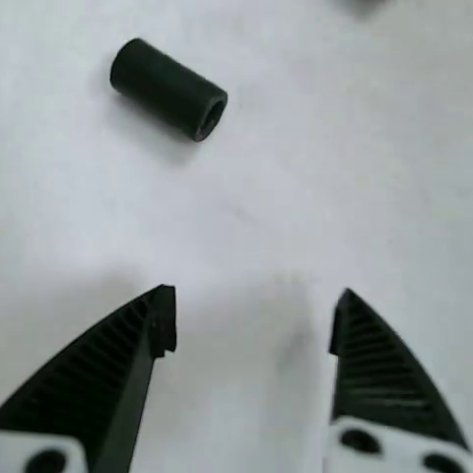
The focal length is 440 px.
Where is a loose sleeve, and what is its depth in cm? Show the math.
Location: (169, 89)
Endpoints: (117, 56), (217, 121)
Apparent span = √((217 − 117)² + (121 − 56)²) = 119 px
Actual span ≈ 3.7 cm
Distance = focal length × actual span / apparent span = 440 × 3.7 / 119 = 13.7 cm
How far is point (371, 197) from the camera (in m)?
0.136
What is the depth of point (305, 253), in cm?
13.7
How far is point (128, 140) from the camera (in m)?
0.149
